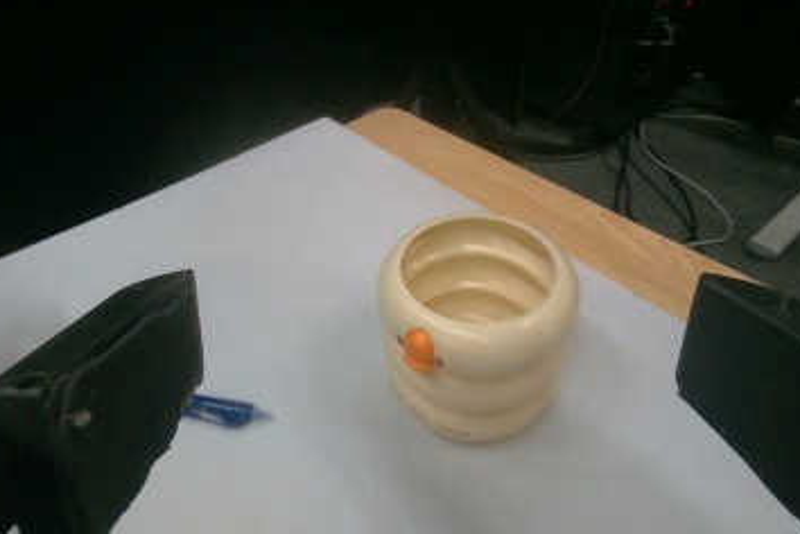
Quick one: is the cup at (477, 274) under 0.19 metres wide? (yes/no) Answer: Yes.
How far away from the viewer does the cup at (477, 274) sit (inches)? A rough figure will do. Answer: 11 inches.
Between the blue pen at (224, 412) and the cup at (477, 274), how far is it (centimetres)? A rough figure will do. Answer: 18 centimetres.
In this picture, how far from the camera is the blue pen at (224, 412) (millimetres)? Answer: 302 millimetres.
